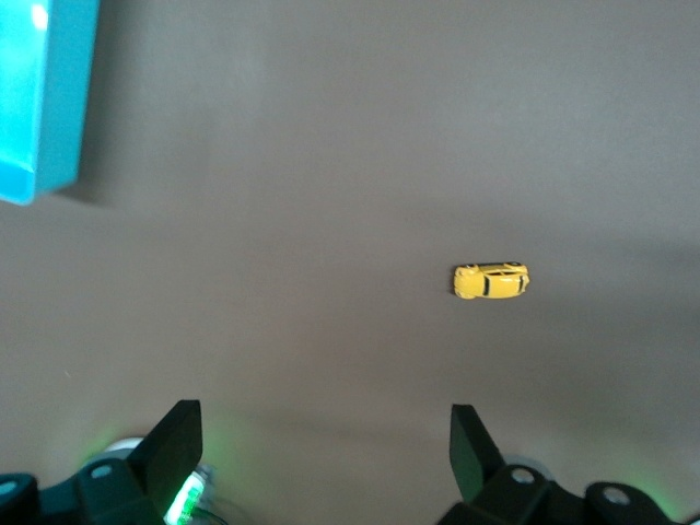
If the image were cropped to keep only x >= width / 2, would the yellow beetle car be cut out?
No

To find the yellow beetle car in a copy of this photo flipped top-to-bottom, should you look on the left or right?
Right

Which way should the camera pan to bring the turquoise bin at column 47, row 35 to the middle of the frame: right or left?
Left

